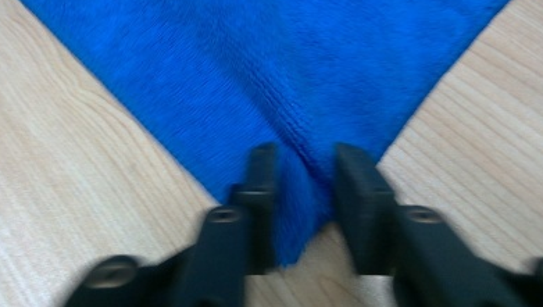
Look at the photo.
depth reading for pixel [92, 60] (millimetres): 122
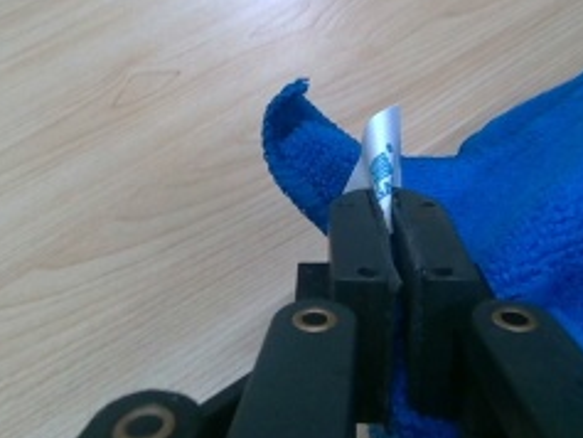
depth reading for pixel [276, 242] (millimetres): 186
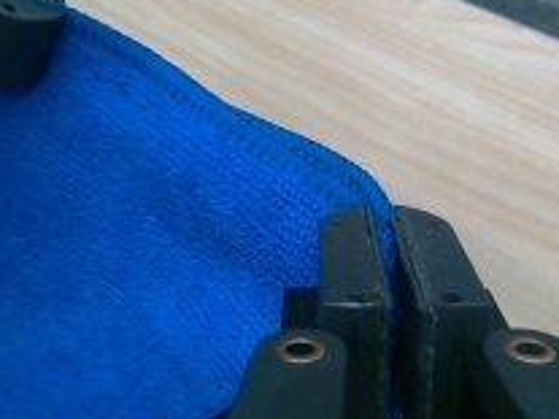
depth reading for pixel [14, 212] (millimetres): 160
